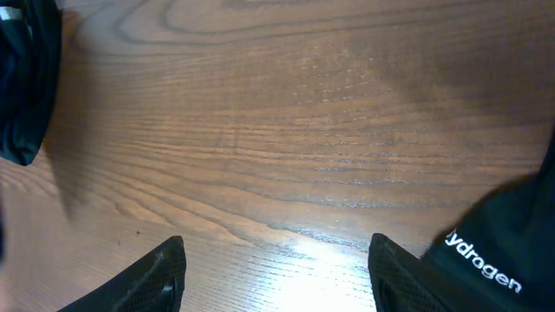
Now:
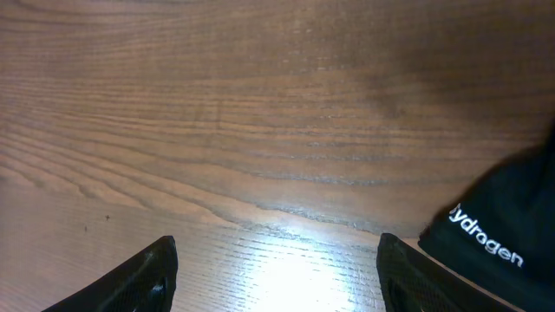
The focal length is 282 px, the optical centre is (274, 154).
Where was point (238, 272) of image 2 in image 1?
[250, 288]
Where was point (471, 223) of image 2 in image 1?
[467, 247]
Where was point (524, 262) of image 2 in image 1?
[522, 288]
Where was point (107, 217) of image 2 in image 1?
[138, 232]
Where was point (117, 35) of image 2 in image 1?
[153, 72]
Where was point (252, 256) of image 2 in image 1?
[263, 273]
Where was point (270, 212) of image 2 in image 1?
[279, 232]
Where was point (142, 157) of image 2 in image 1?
[169, 179]
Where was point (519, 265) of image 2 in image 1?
[516, 291]
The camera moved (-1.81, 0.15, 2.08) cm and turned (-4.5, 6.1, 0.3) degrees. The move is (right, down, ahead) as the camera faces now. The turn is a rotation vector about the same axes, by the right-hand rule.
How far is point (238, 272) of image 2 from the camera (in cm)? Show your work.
In image 1: (250, 288)
Lens distortion: small
Without the rotation = (250, 288) rotated by (4.5, -6.1, -0.3) degrees = (221, 264)
Parallax in x = 221 - 238 = -17 px
Pixels from centre = 221 - 274 = -53 px
Depth = (focal length * move right - pixels from centre * move ahead) / parallax = (282 * (-1.81) - (-53) * 2.08) / (-17) = (-510.42 - (-110.24)) / (-17) = -400.18 / (-17) = 23.5 cm
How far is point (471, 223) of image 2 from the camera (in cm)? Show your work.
In image 1: (467, 247)
Lens distortion: small
Without the rotation = (467, 247) rotated by (4.5, -6.1, -0.3) degrees = (423, 217)
Parallax in x = 423 - 471 = -48 px
Pixels from centre = 423 - 274 = 149 px
Depth = (focal length * move right - pixels from centre * move ahead) / parallax = (282 * (-1.81) - 149 * 2.08) / (-48) = (-510.42 - 309.92) / (-48) = -820.34 / (-48) = 17.1 cm
